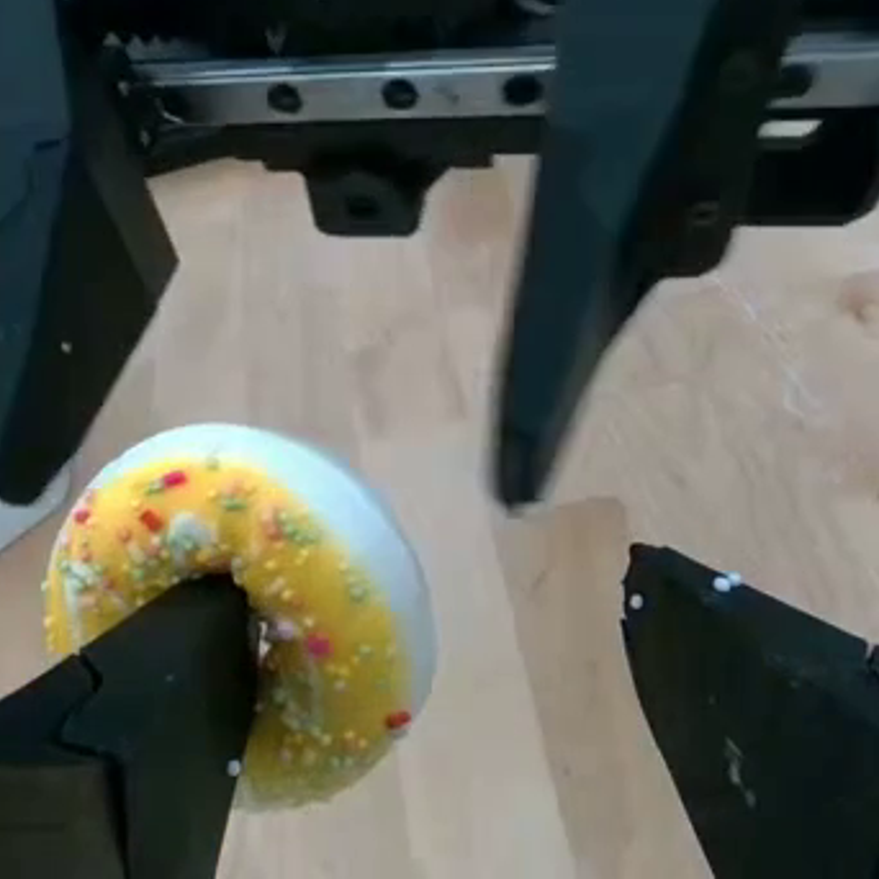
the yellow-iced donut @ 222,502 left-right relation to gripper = left
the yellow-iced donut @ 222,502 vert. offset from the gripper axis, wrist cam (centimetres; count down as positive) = -1.4
